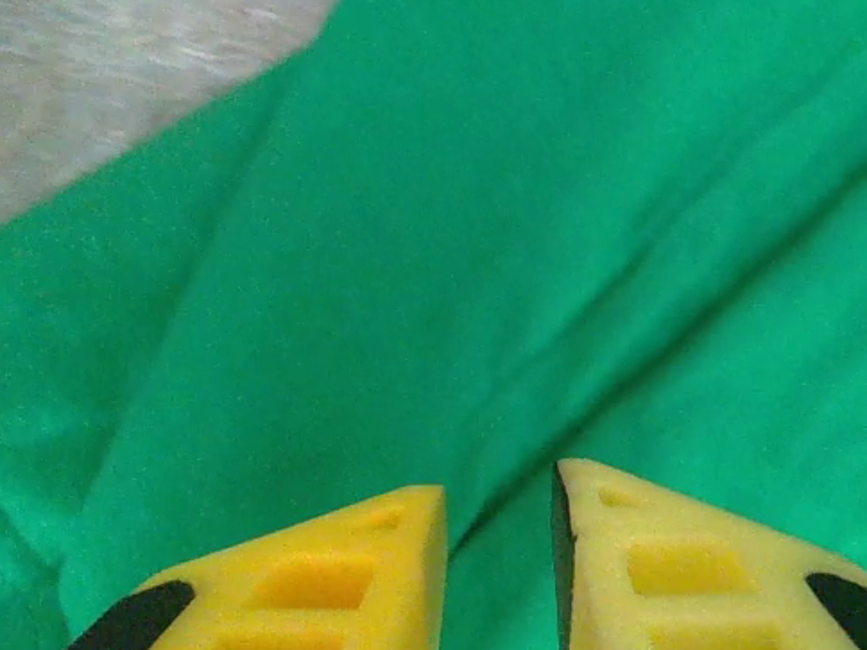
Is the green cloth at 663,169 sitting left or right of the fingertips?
Going by the photo, right.
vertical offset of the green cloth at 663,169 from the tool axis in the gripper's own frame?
It's 1.0 inches up.
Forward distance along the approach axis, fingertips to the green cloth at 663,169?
Around 2.4 inches to go.
